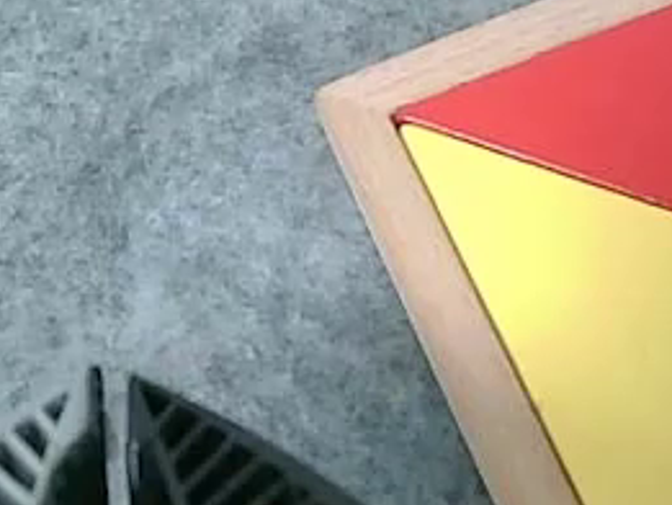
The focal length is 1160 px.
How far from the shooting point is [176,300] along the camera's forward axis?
19.6 cm

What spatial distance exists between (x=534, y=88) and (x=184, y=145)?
0.204ft

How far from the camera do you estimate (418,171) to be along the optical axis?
199 mm

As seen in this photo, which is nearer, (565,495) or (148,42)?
(565,495)

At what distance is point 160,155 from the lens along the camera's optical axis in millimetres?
207

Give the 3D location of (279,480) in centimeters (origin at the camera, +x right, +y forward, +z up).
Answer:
(-0.5, 10.8, -2.1)

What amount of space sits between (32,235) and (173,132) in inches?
1.24

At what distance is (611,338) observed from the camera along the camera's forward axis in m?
0.183

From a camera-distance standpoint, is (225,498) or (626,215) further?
(626,215)

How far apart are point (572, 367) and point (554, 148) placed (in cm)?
3.8

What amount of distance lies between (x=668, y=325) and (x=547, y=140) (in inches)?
1.44

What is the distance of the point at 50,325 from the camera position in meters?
0.196

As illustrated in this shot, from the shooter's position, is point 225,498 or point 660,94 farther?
point 660,94

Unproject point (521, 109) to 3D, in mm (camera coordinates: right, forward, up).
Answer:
(31, 200, 24)

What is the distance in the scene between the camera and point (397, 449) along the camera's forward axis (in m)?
0.185

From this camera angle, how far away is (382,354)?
0.627 feet

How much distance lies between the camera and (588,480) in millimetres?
174

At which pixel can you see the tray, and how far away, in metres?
(480, 362), 0.185 metres
